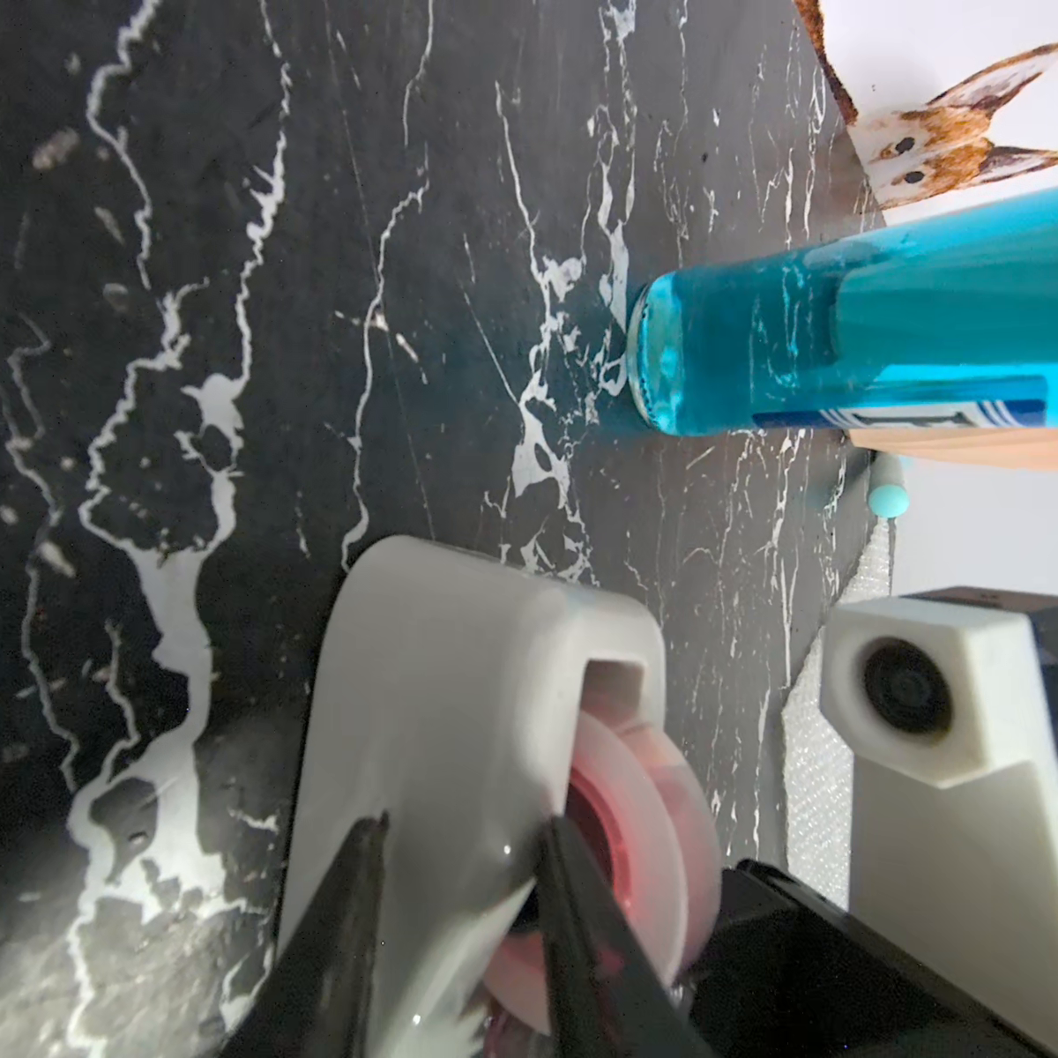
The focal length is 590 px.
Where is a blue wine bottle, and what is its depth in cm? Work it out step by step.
Position in the image: (965, 310)
Opposite edges: (967, 210), (1008, 426)
Apparent size = sqrt((1008 - 967)**2 + (426 - 210)**2) = 220 px
Real size ~ 5.0 cm
Distance from the camera = focal length * real size / apparent size = 590 * 5.0 / 220 = 13.4 cm
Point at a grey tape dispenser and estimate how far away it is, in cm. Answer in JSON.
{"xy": [463, 676], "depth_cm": 9.0}
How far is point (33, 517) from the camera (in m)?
0.083
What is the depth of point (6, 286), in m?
0.079
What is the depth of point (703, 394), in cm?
18.6
